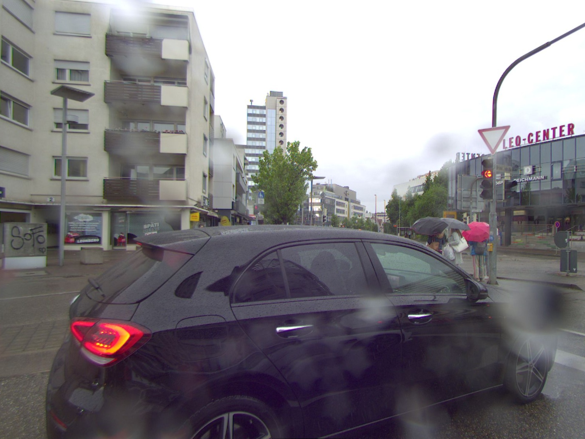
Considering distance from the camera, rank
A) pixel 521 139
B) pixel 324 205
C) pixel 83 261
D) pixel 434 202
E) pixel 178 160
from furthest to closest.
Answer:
pixel 434 202 → pixel 324 205 → pixel 178 160 → pixel 83 261 → pixel 521 139

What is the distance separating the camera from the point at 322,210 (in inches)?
1175

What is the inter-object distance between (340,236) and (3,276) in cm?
1417

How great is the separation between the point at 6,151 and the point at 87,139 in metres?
3.82

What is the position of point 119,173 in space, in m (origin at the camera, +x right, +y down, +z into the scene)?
(-10.22, -2.59, 21.97)

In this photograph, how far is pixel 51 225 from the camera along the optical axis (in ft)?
78.7

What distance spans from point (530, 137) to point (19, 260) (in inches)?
638

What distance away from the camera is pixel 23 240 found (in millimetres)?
12765

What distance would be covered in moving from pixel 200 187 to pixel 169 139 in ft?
17.5

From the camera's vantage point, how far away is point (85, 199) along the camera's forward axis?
22338 mm

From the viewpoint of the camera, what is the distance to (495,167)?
9.76m

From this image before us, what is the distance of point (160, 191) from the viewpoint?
72.7 ft

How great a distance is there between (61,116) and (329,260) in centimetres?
1397

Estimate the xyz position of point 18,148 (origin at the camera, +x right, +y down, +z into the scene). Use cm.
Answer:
(-1529, -382, 2111)

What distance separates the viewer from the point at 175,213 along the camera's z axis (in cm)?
2271

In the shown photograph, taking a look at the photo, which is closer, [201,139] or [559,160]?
[201,139]

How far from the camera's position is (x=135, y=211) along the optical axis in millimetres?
22529

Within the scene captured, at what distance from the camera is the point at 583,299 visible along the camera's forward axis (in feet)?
24.2

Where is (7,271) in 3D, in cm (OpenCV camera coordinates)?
(-942, 165, 1252)

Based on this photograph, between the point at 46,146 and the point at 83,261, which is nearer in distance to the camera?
the point at 83,261

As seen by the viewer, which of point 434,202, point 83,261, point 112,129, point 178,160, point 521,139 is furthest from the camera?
point 434,202

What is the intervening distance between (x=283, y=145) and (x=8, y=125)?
1913cm
